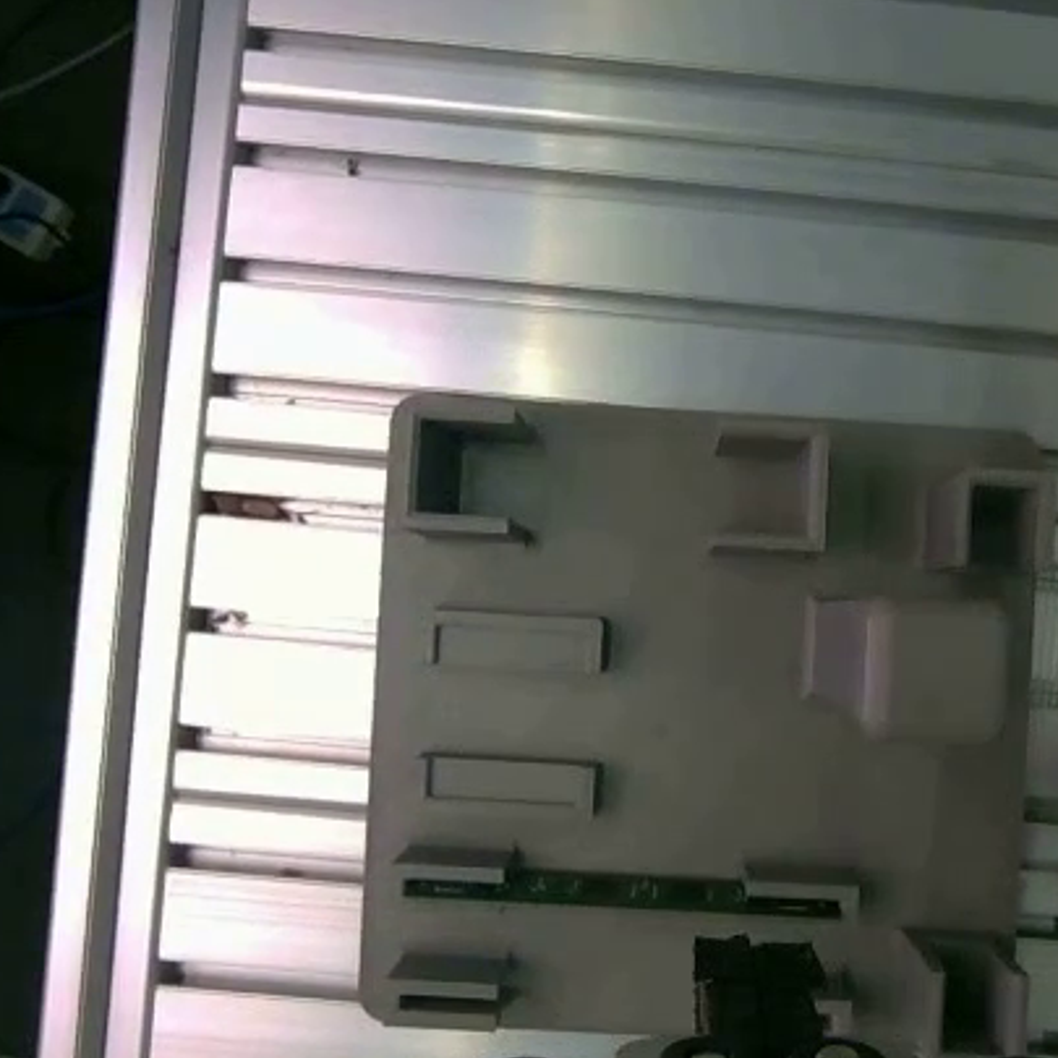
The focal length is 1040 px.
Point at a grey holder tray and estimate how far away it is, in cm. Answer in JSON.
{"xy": [643, 706], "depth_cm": 34.1}
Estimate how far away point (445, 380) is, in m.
0.349
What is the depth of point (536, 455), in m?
0.343
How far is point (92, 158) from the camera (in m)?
1.151
